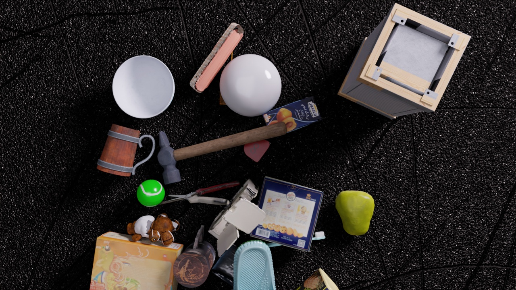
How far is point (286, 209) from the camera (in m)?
0.86
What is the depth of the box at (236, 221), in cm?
82.6
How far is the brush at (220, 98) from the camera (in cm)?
90.0
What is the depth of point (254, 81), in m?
0.85
